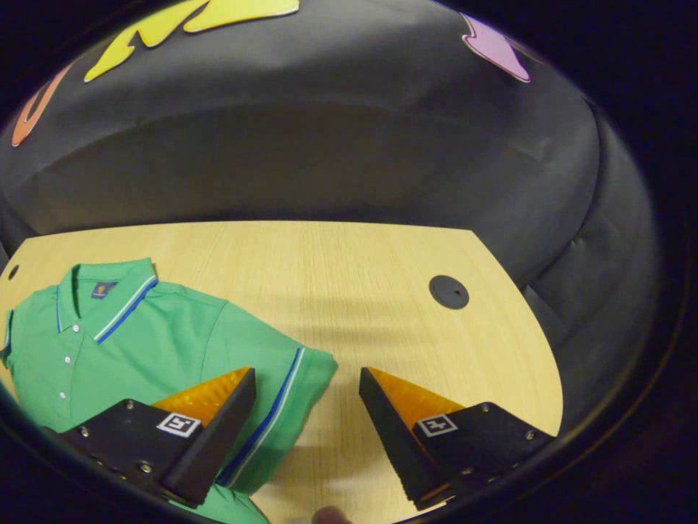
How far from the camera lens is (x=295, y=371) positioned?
159 mm

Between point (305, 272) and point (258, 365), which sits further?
point (305, 272)

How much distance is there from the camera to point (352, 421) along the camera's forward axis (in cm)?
13.7

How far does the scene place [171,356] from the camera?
0.443ft

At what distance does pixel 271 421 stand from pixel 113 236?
0.380m

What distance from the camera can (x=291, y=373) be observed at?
0.158 meters

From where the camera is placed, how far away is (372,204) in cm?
34.4

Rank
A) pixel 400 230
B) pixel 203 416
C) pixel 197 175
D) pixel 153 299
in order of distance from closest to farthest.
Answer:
pixel 203 416
pixel 153 299
pixel 197 175
pixel 400 230

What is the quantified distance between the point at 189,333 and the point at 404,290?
0.223 m

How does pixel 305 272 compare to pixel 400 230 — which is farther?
pixel 400 230

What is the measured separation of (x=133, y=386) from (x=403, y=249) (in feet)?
1.146

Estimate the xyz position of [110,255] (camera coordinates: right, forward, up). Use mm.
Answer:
(-326, 197, 14)

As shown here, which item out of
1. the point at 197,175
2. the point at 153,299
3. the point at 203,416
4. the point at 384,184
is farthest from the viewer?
the point at 384,184

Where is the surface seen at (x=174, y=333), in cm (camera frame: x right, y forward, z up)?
(-14.8, 15.2, -7.1)

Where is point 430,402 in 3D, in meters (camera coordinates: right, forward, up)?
(0.045, 0.093, -0.078)

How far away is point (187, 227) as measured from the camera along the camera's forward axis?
273 millimetres

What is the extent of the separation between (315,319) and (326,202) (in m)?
0.199

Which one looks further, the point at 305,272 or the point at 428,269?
the point at 428,269

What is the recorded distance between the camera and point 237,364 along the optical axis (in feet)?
0.504

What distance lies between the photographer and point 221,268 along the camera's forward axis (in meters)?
0.228

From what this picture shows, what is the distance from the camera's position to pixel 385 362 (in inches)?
7.18

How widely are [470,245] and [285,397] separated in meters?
0.364

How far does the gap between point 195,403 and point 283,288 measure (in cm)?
15.9
